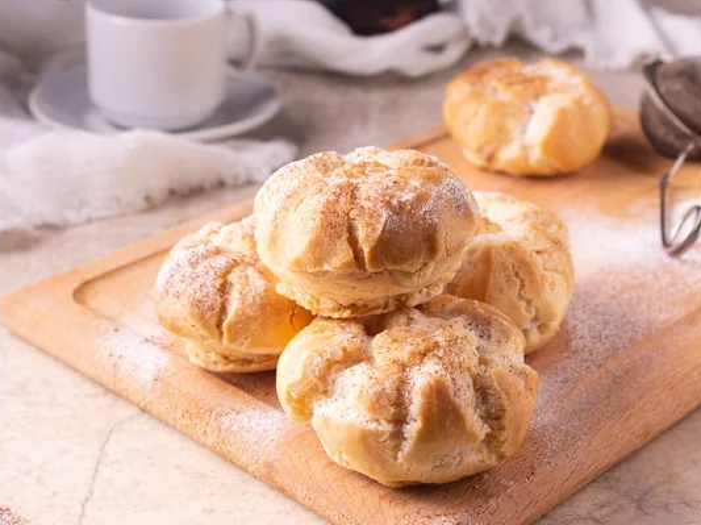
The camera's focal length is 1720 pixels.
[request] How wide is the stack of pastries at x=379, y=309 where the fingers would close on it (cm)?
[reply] Somewhere near 11.7 cm.
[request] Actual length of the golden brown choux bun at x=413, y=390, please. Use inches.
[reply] It's 3.0 in long.
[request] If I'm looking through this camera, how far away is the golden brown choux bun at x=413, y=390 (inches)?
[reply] 20.0 in or so.
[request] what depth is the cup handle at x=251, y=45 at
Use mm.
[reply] Around 777 mm.
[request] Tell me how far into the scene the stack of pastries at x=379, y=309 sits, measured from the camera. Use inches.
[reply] Around 21.1 in.
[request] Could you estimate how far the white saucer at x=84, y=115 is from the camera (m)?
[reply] Close to 0.754 m.
